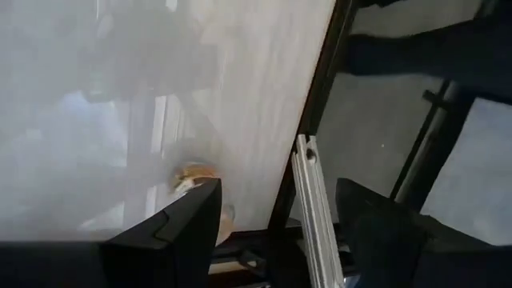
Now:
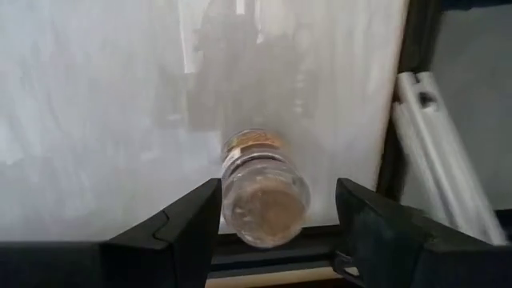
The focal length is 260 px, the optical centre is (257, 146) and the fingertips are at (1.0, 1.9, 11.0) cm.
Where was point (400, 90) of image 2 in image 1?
[297, 144]
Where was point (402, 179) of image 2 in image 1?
[289, 205]
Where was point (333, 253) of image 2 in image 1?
[241, 251]
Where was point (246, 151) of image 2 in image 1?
[197, 182]
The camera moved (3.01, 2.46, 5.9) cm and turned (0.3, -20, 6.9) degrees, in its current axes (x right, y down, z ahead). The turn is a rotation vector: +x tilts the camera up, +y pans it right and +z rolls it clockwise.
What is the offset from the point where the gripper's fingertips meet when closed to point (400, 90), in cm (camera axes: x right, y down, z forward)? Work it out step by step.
Same point in image 1: (297, 144)
Lens distortion: small
Corrected for the turn = (297, 144) rotated by (-0.3, 20, -6.9) degrees = (399, 134)
Disparity in y = 134 − 90 = 44 px
Pixels from centre = 134 − 146 = -12 px
Depth = (focal length × move down − pixels from centre × move ahead) ÷ disparity = (260 × 2.46 − (-12) × 5.9) ÷ 44 = (639.6 − (-70.8)) ÷ 44 = 710.4 ÷ 44 = 16.1 cm
Right of the camera = (x − centre x) × depth ÷ focal length = (400 − 257) × 16.1 ÷ 260 = 8.9 cm
Down from the camera = (y − centre y) × depth ÷ focal length = (90 − 146) × 16.1 ÷ 260 = -3.5 cm
From the fingertips = (right, down, depth) − fingertips = (8.9, -3.5, 16.1) − (1.0, 1.9, 11.0) = (7.9, -5.4, 5.1) cm
Would closing now pinch that exact spot? no
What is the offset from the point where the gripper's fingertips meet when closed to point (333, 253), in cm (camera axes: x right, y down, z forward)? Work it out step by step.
Same point in image 1: (241, 251)
Lens distortion: small
Corrected for the turn = (241, 251) rotated by (-0.3, 20, -6.9) degrees = (348, 253)
Disparity in x = 348 − 333 = 15 px
Pixels from centre = 348 − 257 = 91 px
Depth = (focal length × move right − pixels from centre × move ahead) ÷ disparity = (260 × 3.01 − 91 × 5.9) ÷ 15 = (782.6 − 536.9) ÷ 15 = 245.7 ÷ 15 = 16.4 cm
Right of the camera = (x − centre x) × depth ÷ focal length = (333 − 257) × 16.4 ÷ 260 = 4.8 cm
Down from the camera = (y − centre y) × depth ÷ focal length = (253 − 146) × 16.4 ÷ 260 = 6.7 cm
From the fingertips = (right, down, depth) − fingertips = (4.8, 6.7, 16.4) − (1.0, 1.9, 11.0) = (3.8, 4.8, 5.4) cm
Would closing now pinch that exact spot? no
